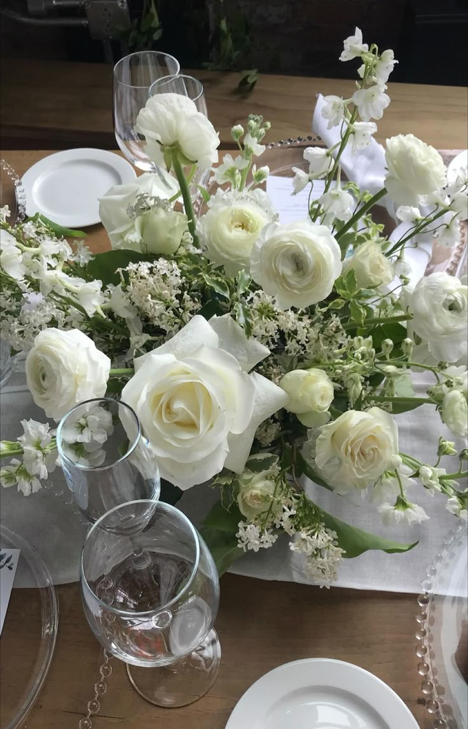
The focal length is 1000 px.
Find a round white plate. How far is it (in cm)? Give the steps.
Location: (73, 185)
Edges: (26, 201), (130, 165)
Apparent size = sqrt((130 - 26)^2 + (201 - 165)^2) = 110 px
Physical size ≈ 14.0 cm
Distance = focal length * physical size / apparent size = 1000 * 14.0 / 110 = 127.3 cm
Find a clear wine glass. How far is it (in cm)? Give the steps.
Location: (153, 599)
Edges: (125, 504), (185, 704)
Apparent size = sqrt((185 - 125)^2 + (704 - 504)^2) = 209 px
Physical size ≈ 16.5 cm
Distance = focal length * physical size / apparent size = 1000 * 16.5 / 209 = 78.9 cm
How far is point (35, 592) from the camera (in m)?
0.899
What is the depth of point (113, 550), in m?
0.808
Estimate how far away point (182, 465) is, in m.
0.742
